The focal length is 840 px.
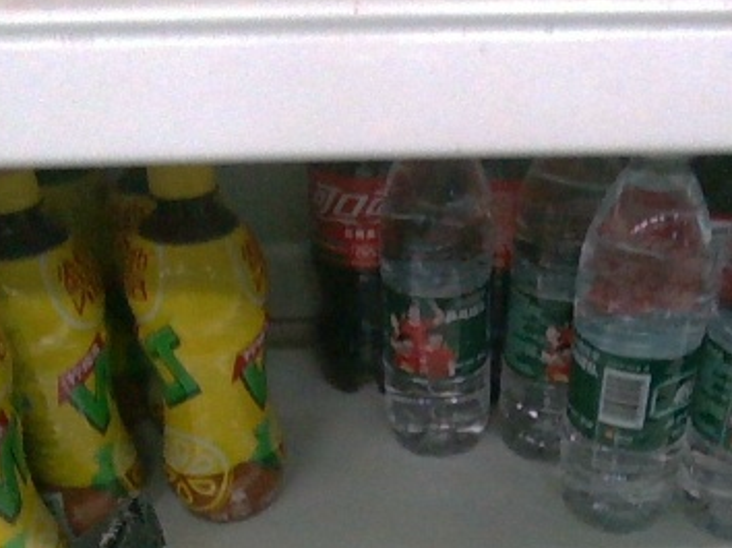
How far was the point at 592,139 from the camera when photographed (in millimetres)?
196

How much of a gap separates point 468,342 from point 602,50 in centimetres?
28.7

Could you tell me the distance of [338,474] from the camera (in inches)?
19.21

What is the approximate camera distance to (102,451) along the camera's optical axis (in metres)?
0.422

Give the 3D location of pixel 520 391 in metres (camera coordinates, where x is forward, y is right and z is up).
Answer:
(0.477, 0.090, -0.070)

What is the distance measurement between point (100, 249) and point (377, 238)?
154 mm

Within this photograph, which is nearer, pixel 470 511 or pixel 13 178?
pixel 13 178

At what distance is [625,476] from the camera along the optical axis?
1.353ft

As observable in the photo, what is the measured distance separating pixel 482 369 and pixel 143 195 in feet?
0.688

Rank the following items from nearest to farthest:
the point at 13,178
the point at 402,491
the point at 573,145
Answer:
the point at 573,145
the point at 13,178
the point at 402,491

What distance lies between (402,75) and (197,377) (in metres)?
0.247

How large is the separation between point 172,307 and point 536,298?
0.189 m

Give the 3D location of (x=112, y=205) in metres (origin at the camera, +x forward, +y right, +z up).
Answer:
(0.442, -0.130, 0.034)

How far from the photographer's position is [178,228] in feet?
1.269

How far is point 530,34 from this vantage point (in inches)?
7.53

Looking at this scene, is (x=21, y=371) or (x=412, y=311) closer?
(x=21, y=371)

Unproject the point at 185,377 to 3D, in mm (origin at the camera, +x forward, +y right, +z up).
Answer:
(403, -87, -51)

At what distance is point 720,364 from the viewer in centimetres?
38.7

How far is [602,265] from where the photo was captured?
1.243 feet

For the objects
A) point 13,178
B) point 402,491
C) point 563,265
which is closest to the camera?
point 13,178

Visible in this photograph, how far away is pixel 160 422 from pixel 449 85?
309 mm

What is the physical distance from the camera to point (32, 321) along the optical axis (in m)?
0.375

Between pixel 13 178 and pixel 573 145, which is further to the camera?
pixel 13 178
